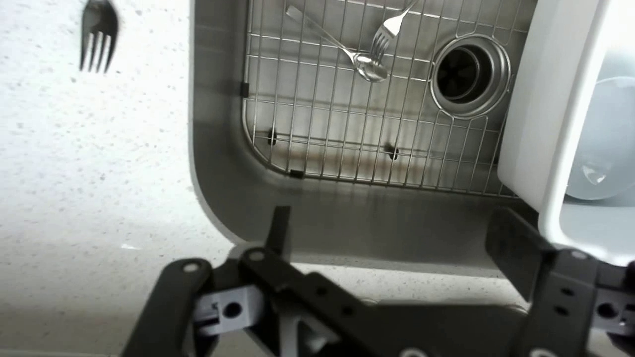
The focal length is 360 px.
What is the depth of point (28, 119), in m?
0.29
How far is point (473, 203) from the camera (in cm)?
57.7
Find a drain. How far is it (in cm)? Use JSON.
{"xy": [470, 75], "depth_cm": 56.3}
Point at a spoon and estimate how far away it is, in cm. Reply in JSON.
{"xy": [371, 70], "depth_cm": 52.2}
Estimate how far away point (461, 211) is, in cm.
54.2
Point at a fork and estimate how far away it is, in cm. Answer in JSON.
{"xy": [100, 23], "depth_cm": 27.3}
